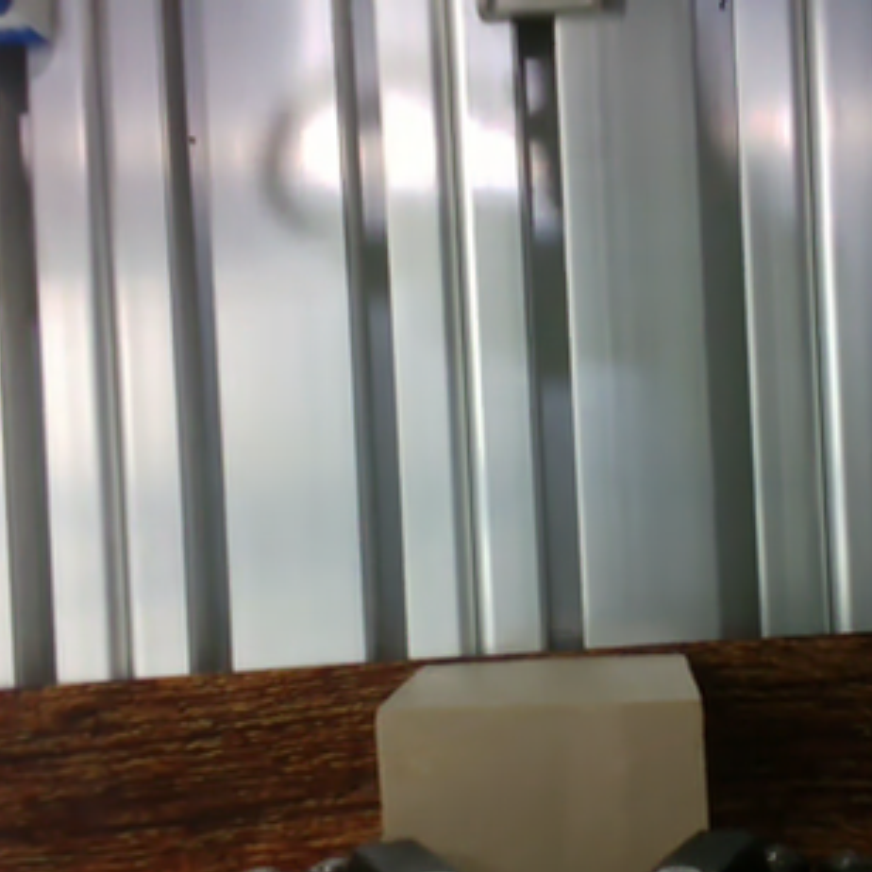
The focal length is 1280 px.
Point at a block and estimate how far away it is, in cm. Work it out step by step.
Location: (536, 751)
Edge pixels: (379, 786), (704, 772)
Apparent span = sqrt((704 - 379)^2 + (786 - 772)^2) = 325 px
Real span: about 4.8 cm
Distance from the camera = focal length * real span / apparent span = 1280 * 4.8 / 325 = 18.9 cm
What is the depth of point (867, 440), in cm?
28.5
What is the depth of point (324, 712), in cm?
28.7
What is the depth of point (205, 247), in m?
0.291
